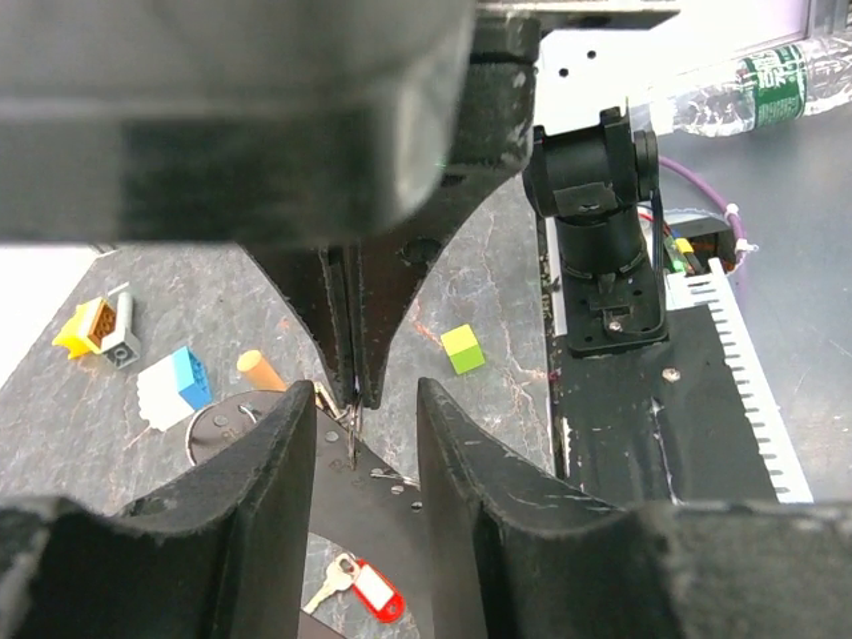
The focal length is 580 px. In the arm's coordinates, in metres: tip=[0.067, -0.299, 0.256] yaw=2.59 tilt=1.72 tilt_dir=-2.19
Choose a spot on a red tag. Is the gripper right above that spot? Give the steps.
Red tag: at (365, 586)
Going straight down, the gripper lands at: (364, 393)
Error right in the image: about -0.105 m
Error up in the image: about 0.066 m (measured in the arm's xy plane; from this camera angle, the point appears below the landing spot)
Image right, in the arm's axes = (cos(yaw), sin(yaw)) = (cos(2.59), sin(2.59)) = (-0.852, 0.524)
Image up, in the arm's axes = (-sin(yaw), cos(yaw)) = (-0.524, -0.852)
Move = error right * image right + error up * image up = -0.105 * (-0.852, 0.524) + 0.066 * (-0.524, -0.852) = (0.055, -0.111) m
Goal = tip + move = (0.067, -0.299) + (0.055, -0.111) = (0.122, -0.410) m
Distance to move = sqrt(0.055^2 + (-0.111)^2) = 0.124 m
Lined up (within 0.02 m)? 0.124 >= 0.02, so no
